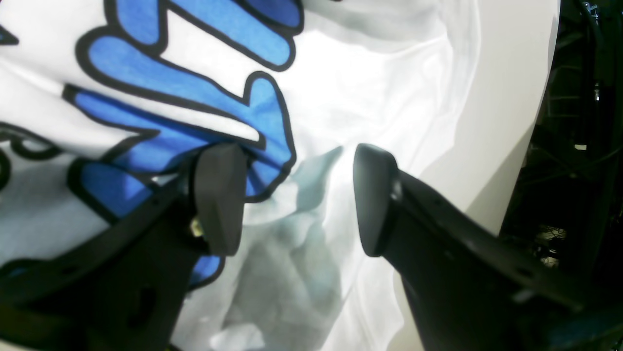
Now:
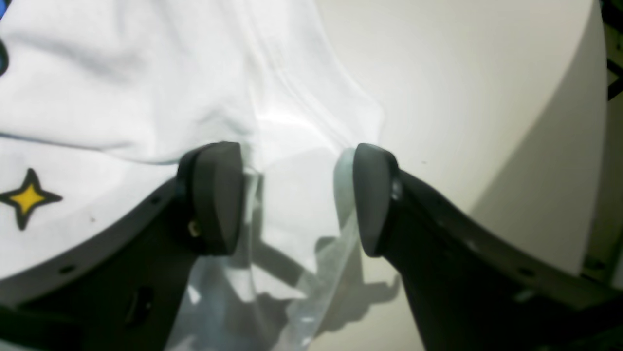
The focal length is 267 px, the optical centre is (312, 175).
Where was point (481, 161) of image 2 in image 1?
[483, 218]
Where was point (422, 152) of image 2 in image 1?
[464, 204]
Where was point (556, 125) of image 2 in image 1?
[516, 205]
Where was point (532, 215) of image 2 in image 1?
hidden
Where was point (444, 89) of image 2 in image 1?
[486, 165]
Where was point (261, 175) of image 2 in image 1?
hidden
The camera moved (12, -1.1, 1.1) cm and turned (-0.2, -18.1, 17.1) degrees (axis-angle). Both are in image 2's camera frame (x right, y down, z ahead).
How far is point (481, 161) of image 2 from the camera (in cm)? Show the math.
Same point in image 1: (483, 218)
Lens distortion: small
With the camera's turn undone = (483, 218) rotated by (0.2, 18.1, -17.1) degrees = (645, 146)
Shift in x = 645 - 481 = 164 px
Pixels from centre = 645 - 312 = 333 px
Depth = (focal length * move right - pixels from centre * move ahead) / shift = (267 * 12 - 333 * 1.1) / 164 = (3204 - 366.3) / 164 = 2837.7 / 164 = 17.3 cm
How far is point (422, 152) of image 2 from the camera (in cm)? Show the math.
Same point in image 1: (464, 204)
Lens distortion: small
With the camera's turn undone = (464, 204) rotated by (0.2, 18.1, -17.1) degrees = (607, 137)
Shift in x = 607 - 422 = 185 px
Pixels from centre = 607 - 312 = 295 px
Depth = (focal length * move right - pixels from centre * move ahead) / shift = (267 * 12 - 295 * 1.1) / 185 = (3204 - 324.5) / 185 = 2879.5 / 185 = 15.6 cm
